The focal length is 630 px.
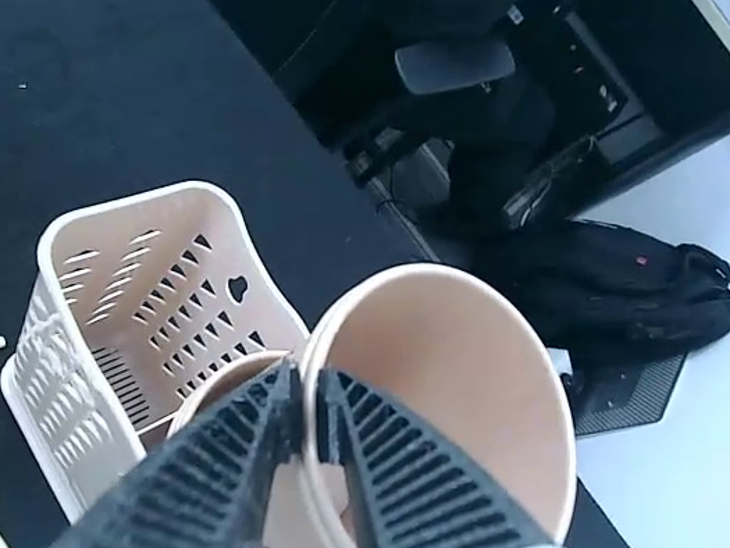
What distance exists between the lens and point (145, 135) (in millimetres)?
402

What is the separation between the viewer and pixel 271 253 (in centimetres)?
41.8

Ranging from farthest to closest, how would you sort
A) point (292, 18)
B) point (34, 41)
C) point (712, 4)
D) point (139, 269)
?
point (712, 4) > point (292, 18) > point (34, 41) > point (139, 269)

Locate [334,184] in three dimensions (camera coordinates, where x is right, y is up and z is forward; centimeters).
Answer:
(-2.3, 6.6, 46.6)

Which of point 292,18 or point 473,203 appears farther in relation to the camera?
point 473,203

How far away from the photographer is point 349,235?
1.499 feet

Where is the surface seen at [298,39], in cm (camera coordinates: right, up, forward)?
(-6.5, 22.9, 61.9)

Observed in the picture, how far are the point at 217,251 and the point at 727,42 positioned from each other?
86.9 cm

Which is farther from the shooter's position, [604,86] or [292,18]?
[604,86]

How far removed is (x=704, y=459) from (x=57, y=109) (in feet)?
2.754

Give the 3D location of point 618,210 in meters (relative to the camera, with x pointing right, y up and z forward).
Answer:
(0.439, 0.110, 1.109)

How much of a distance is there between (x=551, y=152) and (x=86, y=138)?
89.0 centimetres

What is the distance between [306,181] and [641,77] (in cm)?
75.2

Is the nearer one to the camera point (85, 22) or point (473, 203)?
point (85, 22)

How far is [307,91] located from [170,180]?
13.39 inches

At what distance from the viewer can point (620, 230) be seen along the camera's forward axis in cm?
100.0

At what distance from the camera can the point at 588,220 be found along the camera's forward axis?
1.060 metres

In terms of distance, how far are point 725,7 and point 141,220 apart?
91.3 centimetres

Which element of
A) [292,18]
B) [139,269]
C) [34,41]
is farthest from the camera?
[292,18]

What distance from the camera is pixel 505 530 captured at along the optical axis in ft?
0.281

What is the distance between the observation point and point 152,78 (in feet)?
1.375

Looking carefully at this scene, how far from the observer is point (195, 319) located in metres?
0.291

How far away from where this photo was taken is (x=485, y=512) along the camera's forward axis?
89 mm
